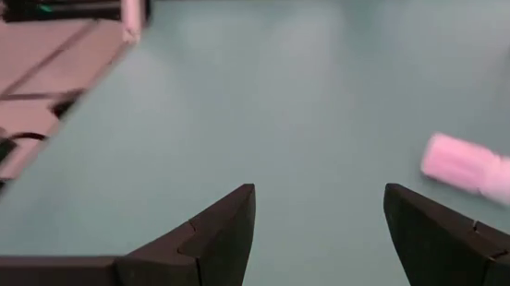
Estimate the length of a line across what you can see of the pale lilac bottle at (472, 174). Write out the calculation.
Physical size ≈ 3.4 cm
Edges: (467, 190), (483, 147)
Size in the image = √((483 − 467)² + (190 − 147)²) = 46 px
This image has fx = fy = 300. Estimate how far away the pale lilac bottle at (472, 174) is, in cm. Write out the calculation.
Depth = focal length × physical size / size in the image = 300 × 3.4 / 46 = 22.2 cm
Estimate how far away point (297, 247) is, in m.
0.202
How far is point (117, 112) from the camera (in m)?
0.312
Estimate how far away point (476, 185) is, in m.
0.213
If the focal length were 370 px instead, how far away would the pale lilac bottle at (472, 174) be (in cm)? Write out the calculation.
Depth = focal length × physical size / size in the image = 370 × 3.4 / 46 = 27.3 cm
